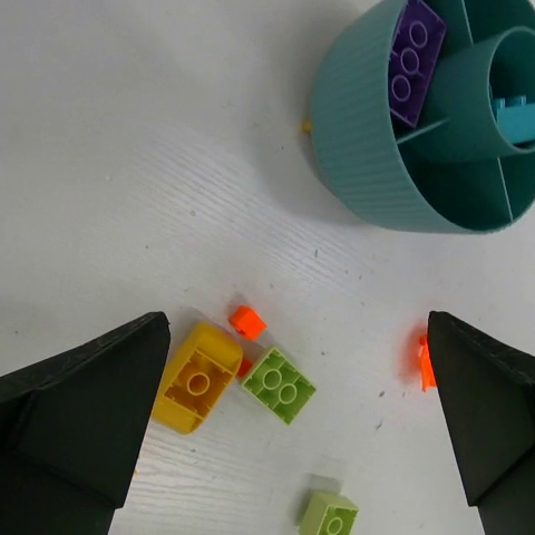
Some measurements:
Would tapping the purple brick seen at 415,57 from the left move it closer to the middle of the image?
no
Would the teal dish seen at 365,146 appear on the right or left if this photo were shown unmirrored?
right
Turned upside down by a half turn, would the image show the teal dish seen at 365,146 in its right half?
no
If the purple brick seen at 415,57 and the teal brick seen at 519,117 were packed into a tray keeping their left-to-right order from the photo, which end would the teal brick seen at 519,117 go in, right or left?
right
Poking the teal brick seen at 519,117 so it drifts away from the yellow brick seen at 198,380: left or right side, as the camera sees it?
left
